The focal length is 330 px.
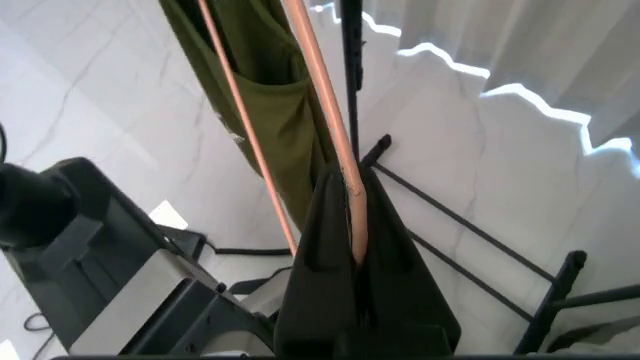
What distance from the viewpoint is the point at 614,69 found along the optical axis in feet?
3.230

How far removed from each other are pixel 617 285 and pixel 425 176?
0.634 meters

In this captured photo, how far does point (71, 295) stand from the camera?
1.219 feet

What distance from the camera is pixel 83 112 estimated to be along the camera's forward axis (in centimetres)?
154.9

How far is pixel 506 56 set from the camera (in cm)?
114.8

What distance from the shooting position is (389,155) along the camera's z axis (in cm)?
123.2

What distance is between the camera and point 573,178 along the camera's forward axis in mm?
1097

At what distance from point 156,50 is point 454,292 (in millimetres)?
1757

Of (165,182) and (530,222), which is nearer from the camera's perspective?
(530,222)

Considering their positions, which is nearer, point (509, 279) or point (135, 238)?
point (135, 238)

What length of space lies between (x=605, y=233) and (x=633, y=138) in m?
0.349

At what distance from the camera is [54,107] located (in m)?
1.593

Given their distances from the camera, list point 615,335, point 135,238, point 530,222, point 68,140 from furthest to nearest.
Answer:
point 68,140 > point 530,222 > point 615,335 > point 135,238

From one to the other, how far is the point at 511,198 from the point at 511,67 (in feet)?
1.616

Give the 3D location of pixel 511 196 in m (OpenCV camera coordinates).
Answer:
(0.667, 0.056, 1.099)

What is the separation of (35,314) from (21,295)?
0.110 m

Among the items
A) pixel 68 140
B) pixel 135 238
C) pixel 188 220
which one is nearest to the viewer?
pixel 135 238

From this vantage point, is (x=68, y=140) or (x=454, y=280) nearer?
(x=454, y=280)

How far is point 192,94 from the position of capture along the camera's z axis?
149.8cm

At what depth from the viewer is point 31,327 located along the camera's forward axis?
1.102m

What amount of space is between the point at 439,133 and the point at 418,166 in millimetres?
169

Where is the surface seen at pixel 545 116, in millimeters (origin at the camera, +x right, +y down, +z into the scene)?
(866, -242, 1209)

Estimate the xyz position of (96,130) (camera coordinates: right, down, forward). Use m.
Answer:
(-1.025, -0.232, 1.487)
